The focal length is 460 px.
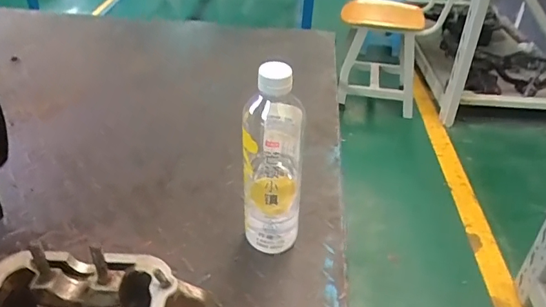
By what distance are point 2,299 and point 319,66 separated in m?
0.688

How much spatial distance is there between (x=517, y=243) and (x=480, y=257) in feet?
0.602

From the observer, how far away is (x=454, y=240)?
4.765 ft

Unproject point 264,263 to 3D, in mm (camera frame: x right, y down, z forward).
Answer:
(-9, 123, 515)

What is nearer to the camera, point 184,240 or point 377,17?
point 184,240

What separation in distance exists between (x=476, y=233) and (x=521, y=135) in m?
0.783

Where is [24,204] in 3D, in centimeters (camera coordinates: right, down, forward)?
(-31.4, 6.4, 58.3)

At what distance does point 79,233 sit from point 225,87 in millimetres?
494

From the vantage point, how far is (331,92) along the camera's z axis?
2.903ft

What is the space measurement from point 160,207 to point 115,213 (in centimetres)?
5.5

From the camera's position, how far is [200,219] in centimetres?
58.2

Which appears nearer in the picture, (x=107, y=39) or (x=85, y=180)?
(x=85, y=180)

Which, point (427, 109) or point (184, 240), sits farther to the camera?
point (427, 109)

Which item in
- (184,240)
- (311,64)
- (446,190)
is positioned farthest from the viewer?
(446,190)

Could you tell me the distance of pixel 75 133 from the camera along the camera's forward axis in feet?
2.363

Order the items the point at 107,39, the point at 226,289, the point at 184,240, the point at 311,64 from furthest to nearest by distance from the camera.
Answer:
the point at 107,39
the point at 311,64
the point at 184,240
the point at 226,289

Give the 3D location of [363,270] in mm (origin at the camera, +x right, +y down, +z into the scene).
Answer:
(248, 321, 1267)

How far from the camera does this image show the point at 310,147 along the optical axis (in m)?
0.694

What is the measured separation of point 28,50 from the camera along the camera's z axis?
0.997 meters

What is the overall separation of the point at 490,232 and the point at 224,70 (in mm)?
1081

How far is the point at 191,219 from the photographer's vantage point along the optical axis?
0.581 m

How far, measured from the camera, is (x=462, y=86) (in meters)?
2.173

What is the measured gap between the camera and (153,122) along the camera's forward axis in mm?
763
